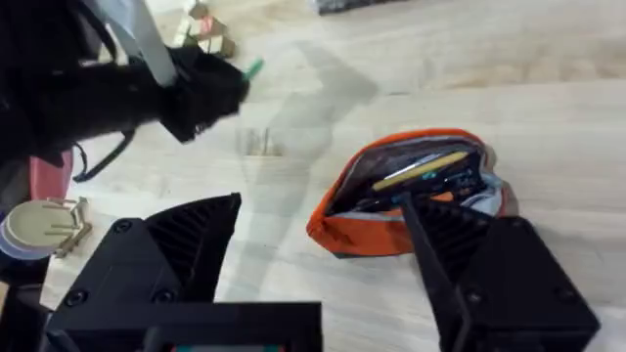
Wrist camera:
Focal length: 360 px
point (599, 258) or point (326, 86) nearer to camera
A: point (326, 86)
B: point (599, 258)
B
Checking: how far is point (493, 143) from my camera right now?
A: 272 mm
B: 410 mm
B
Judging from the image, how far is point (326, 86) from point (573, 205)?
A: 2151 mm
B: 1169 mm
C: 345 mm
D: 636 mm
C
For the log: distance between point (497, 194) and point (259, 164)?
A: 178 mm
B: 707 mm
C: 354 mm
C
